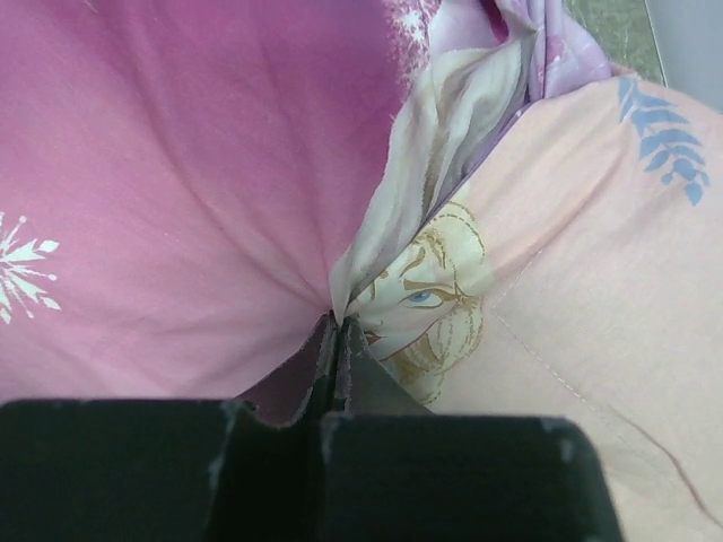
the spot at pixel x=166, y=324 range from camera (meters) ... 0.167
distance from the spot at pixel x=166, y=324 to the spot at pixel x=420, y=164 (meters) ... 0.110
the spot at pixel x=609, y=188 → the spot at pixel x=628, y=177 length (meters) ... 0.008
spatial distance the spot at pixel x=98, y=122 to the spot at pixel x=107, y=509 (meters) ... 0.174
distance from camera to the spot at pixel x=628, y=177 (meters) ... 0.157
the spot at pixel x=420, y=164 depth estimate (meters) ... 0.145
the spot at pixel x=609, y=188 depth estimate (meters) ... 0.157
